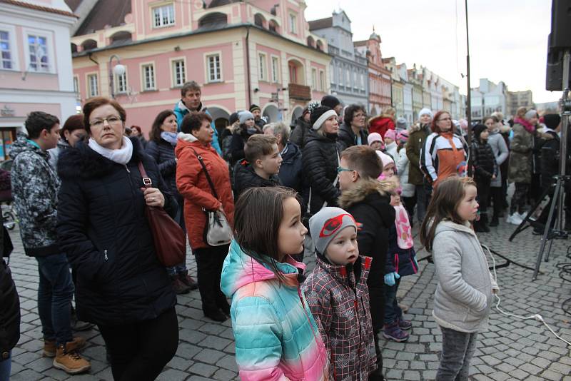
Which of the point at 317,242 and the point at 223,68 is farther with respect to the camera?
the point at 223,68

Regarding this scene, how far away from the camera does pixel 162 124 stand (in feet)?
16.9

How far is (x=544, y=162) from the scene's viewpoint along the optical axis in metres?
7.72

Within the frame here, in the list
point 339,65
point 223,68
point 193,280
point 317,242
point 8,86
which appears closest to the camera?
point 317,242

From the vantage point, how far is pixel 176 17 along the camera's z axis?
26.5 m

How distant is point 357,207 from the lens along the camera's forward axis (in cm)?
282

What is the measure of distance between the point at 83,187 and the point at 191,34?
83.3 ft

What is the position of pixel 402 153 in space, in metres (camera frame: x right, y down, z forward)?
(2.20, -0.69, 7.95)

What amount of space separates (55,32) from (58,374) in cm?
2120

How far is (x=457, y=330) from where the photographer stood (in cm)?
276

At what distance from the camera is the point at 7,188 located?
6.64 m

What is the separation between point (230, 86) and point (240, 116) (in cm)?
1966

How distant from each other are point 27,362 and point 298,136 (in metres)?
4.48

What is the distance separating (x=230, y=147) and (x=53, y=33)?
1813cm

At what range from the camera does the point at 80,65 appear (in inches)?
1185

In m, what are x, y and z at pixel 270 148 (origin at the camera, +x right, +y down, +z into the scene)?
(-0.14, -0.40, 3.95)

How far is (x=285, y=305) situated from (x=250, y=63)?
81.2 ft

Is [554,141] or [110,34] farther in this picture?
[110,34]

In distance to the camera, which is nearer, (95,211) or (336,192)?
(95,211)

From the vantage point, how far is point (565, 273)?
5.52 m

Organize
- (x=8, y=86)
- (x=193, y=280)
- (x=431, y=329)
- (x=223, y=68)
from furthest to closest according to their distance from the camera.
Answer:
(x=223, y=68), (x=8, y=86), (x=193, y=280), (x=431, y=329)

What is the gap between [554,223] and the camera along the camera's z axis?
6738 millimetres

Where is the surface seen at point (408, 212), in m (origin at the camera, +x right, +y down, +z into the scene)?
(2.30, 0.41, 7.92)
